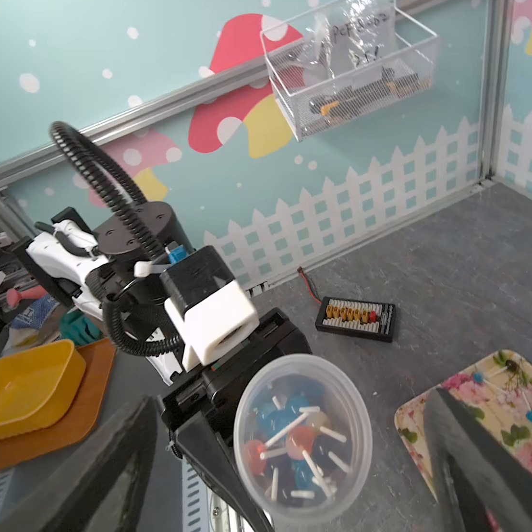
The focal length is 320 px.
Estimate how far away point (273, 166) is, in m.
0.708
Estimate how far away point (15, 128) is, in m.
0.547
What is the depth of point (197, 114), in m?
0.611
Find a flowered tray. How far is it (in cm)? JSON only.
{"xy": [506, 392], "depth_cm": 46.1}
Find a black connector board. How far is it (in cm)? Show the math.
Position in the image: (359, 319)
Endpoints: (319, 312), (395, 323)
Span in the image = √((395 − 319)² + (323 − 312)²) = 77 px
True span ≈ 14.3 cm
Depth = focal length × true span ÷ span in the image = 320 × 14.3 ÷ 77 = 59.4 cm
